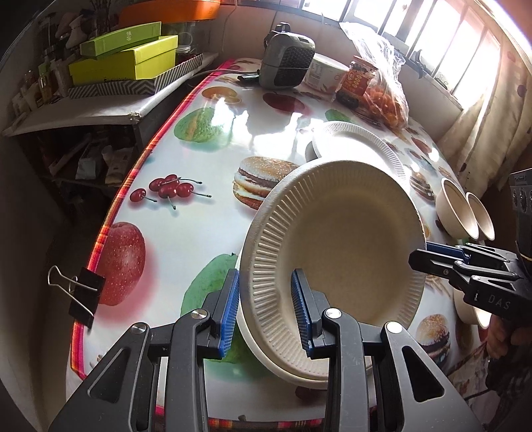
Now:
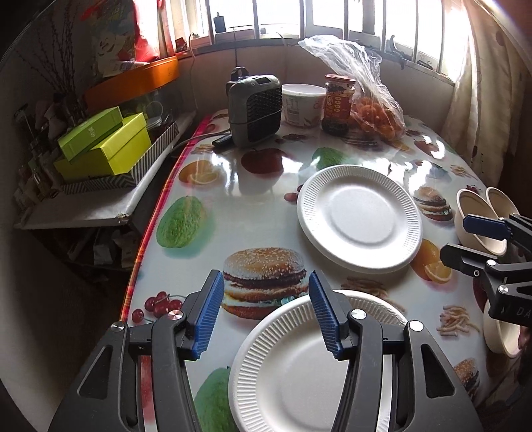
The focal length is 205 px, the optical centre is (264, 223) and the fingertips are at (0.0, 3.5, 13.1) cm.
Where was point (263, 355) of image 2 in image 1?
[274, 243]
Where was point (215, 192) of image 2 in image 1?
[237, 111]
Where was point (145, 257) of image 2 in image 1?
[158, 145]
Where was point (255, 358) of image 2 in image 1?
[267, 244]
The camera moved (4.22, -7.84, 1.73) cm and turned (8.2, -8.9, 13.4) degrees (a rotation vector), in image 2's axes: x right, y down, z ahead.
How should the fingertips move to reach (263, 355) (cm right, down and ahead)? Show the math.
Same point in image 1: (274, 243)
Lens distortion: too large to triangulate
Estimated depth ~ 15.0 cm
Right of the camera ~ -0.1 cm
Down from the camera ~ 11.4 cm
Offset = (right, down, depth) - fingertips = (-0.1, 11.4, 15.0) - (0.0, 3.5, 13.1) = (-0.1, 7.9, 1.9) cm
Would the fingertips close on that exact spot? no
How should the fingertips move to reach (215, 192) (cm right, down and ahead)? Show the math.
Same point in image 1: (237, 111)
Lens distortion: too large to triangulate
Estimated depth ~ 29.7 cm
Right of the camera ~ -7.3 cm
Down from the camera ~ -4.6 cm
Offset = (right, down, depth) - fingertips = (-7.3, -4.6, 29.7) - (0.0, 3.5, 13.1) = (-7.3, -8.1, 16.6) cm
Would the fingertips close on that exact spot? no
